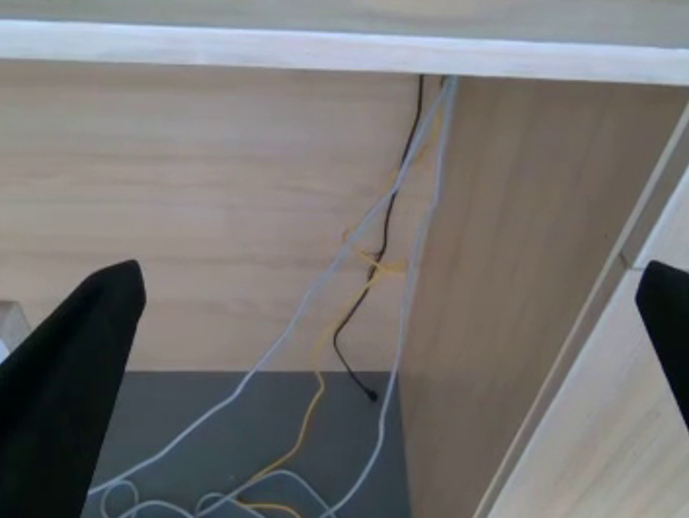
Estimate the distance between the camera and the spot at pixel x=86, y=102. [millimetres] Leave out the unit. -> 906
Estimate the distance between the camera and the spot at pixel x=336, y=354. [millimetres] Leave out the unit. -> 1291
Estimate the distance between the camera and the spot at pixel x=580, y=389. [millimetres] Leave out the unit. -> 515
Estimate the distance between the camera and the spot at pixel x=317, y=407. [millimetres] Leave out the unit. -> 1273
Estimate the distance between the camera and the spot at pixel x=168, y=2. [millimetres] Leave out the unit. -> 313
Estimate the distance between the camera and the spot at pixel x=422, y=401. [millimetres] Leave out the unit. -> 1053
